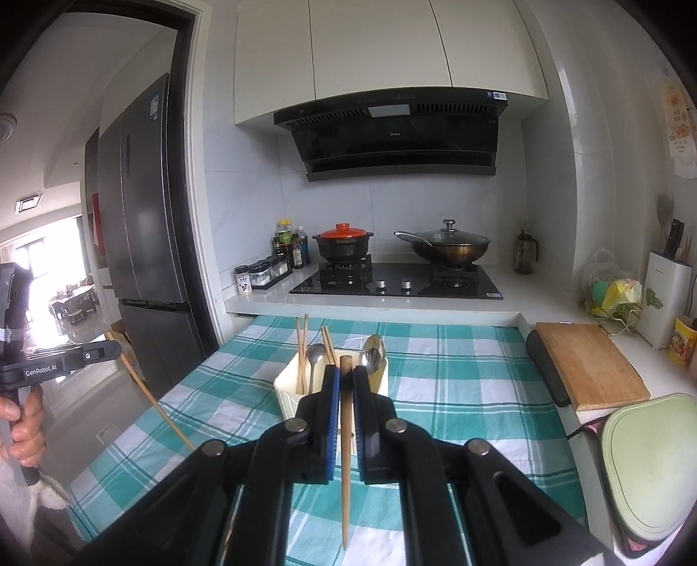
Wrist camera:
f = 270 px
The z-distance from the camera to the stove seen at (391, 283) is 986 mm.
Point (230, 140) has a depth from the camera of 891 mm.
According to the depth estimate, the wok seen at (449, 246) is 833 mm from the camera.
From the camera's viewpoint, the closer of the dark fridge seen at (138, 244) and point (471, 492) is point (471, 492).
